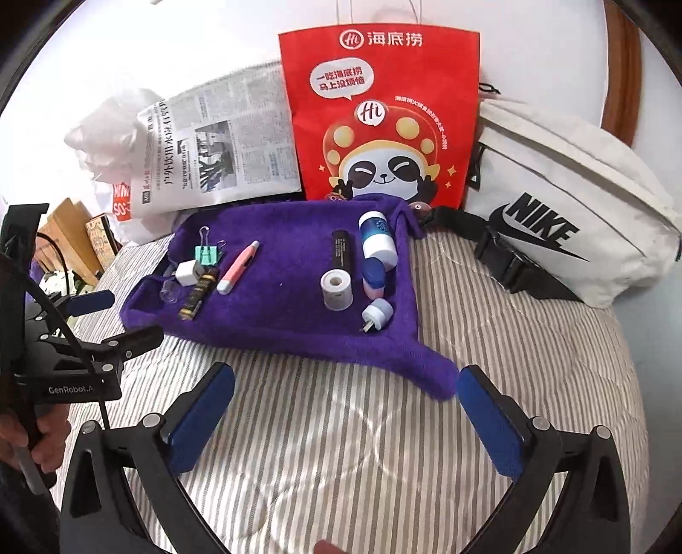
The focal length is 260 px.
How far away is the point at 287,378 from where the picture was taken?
8.88 inches

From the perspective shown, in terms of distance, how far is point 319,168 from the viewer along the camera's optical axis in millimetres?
325

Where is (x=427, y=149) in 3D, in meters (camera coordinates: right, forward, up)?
(0.100, 0.280, 0.171)

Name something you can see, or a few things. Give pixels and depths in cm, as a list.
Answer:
- red paper bag [379,115]: 26.0 cm
- pink pen [237,267]: 30.4 cm
- newspaper [221,145]: 30.7 cm
- small plug [377,315]: 23.4 cm
- green binder clip [209,252]: 32.2 cm
- black stick [343,252]: 30.5 cm

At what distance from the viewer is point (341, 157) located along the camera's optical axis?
308 mm

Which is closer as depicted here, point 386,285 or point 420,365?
point 420,365

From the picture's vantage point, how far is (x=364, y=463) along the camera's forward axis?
172mm

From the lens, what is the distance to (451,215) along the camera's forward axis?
12.90 inches

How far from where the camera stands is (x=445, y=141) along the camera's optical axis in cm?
26.6

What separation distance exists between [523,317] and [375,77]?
317 millimetres

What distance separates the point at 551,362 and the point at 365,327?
20.1 cm

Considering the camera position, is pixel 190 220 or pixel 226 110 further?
pixel 190 220

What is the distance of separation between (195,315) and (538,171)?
17.10 inches

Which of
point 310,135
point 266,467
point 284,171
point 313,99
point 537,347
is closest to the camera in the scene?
point 266,467

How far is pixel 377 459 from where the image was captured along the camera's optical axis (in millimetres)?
174

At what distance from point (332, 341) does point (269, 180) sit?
261 mm

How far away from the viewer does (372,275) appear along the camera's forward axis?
0.818 ft

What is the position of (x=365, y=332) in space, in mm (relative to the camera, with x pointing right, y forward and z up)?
(17, 239, -39)
